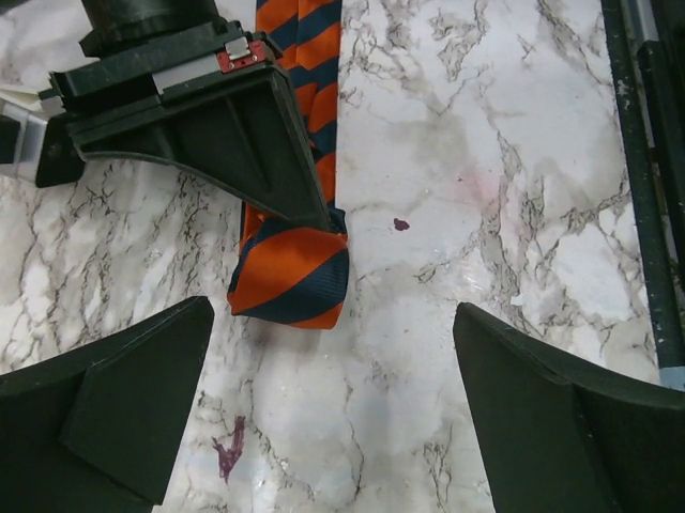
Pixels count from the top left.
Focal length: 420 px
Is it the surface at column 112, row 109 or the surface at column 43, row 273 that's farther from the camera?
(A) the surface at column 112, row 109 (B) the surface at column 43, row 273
B

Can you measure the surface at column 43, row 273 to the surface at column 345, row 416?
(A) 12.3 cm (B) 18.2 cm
B

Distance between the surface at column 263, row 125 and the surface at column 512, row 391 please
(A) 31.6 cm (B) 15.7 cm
B

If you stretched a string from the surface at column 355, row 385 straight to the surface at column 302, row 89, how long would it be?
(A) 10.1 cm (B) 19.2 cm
B

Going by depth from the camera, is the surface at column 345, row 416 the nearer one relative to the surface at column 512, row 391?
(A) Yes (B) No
B

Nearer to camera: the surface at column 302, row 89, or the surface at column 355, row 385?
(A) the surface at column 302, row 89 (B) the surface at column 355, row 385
B

